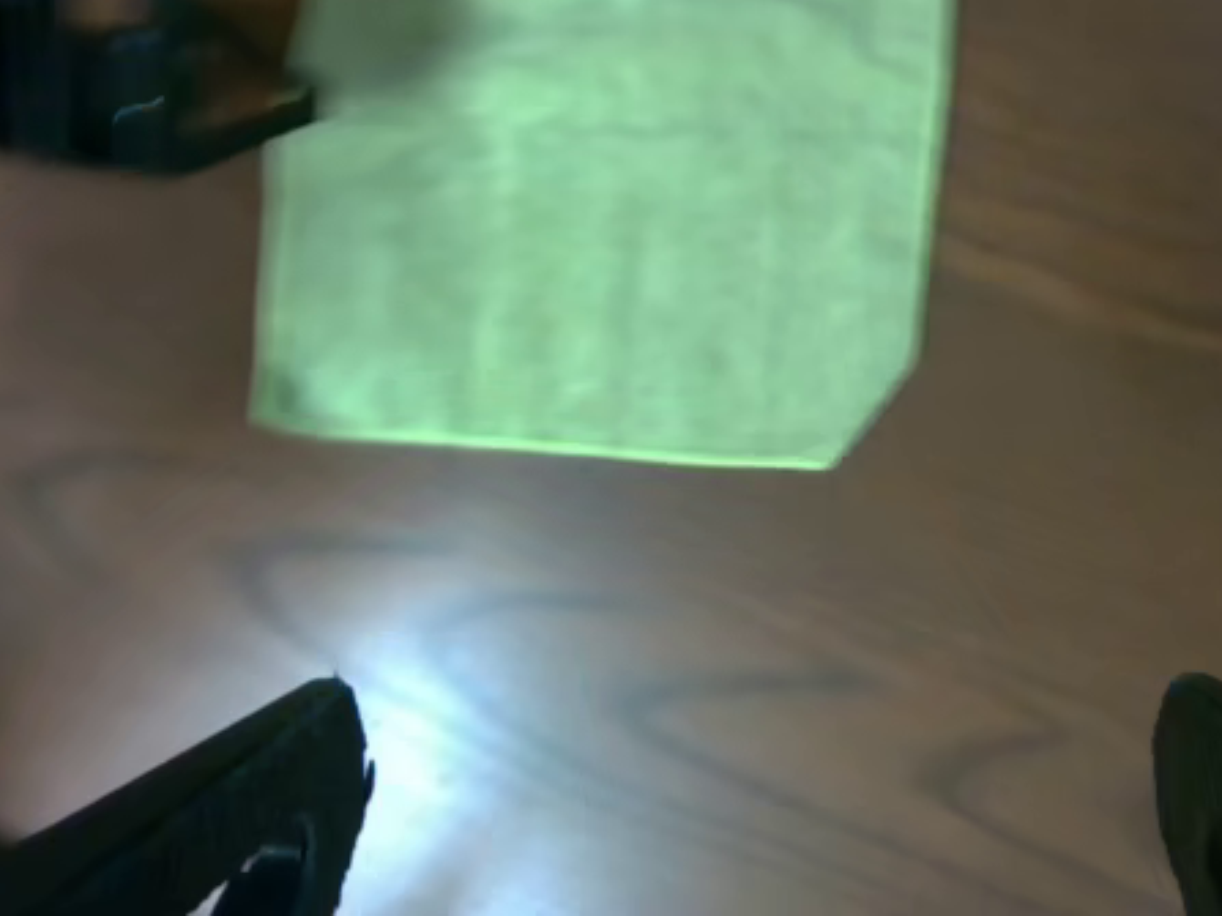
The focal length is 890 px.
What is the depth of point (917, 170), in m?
0.410
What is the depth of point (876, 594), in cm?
40.0
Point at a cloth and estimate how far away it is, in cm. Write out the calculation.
Location: (605, 187)
Opposite edges: (272, 162), (932, 209)
Size in the image = √((932 − 272)² + (209 − 162)²) = 662 px
Actual size ≈ 31.4 cm
Depth = focal length × actual size / size in the image = 890 × 31.4 / 662 = 42.2 cm
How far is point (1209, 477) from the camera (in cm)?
39.9
